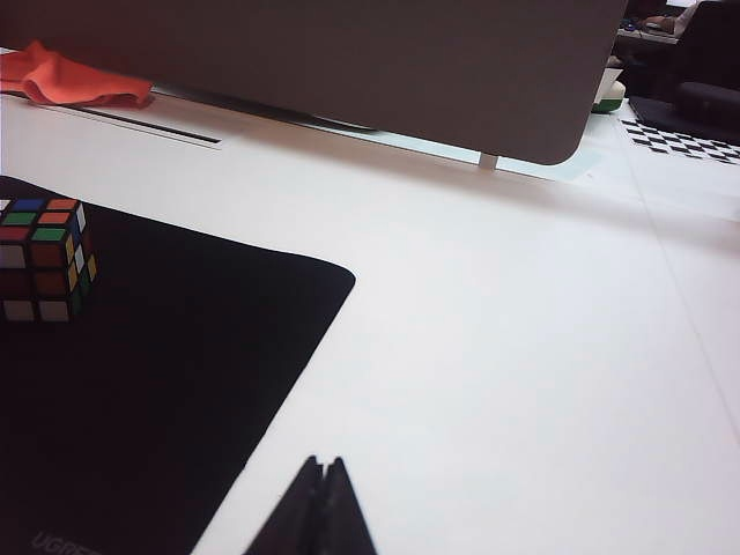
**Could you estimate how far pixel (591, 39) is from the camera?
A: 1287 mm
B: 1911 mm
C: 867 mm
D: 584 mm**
D

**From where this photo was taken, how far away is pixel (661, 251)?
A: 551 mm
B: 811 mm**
A

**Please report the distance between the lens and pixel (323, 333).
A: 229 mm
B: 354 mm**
B

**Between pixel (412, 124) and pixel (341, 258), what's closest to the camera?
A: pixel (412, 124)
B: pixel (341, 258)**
B

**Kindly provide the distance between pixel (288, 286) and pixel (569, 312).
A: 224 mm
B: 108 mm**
A

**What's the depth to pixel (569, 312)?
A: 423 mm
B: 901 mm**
A

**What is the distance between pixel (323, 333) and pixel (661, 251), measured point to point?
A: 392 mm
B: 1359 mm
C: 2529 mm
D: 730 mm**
A

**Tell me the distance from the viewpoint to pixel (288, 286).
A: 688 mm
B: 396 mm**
B

